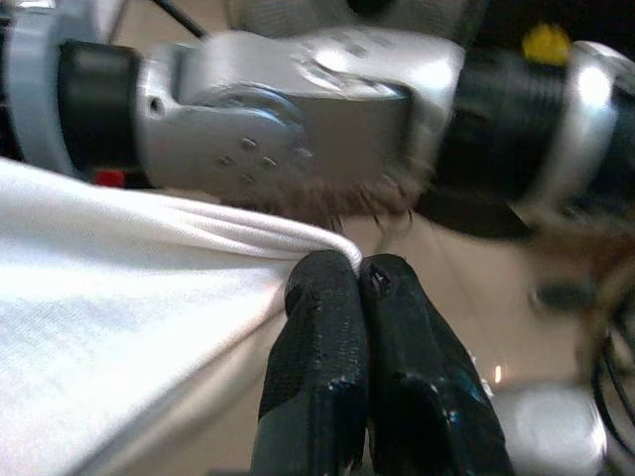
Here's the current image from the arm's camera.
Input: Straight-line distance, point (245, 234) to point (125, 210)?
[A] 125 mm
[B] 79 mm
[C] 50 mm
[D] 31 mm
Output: [D] 31 mm
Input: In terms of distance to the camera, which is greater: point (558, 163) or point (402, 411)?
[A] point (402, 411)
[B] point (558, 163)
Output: [B] point (558, 163)
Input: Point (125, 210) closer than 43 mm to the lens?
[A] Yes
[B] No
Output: [B] No
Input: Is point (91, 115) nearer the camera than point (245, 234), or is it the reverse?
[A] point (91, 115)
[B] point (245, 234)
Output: [B] point (245, 234)
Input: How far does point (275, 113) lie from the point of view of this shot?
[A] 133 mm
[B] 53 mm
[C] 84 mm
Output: [A] 133 mm
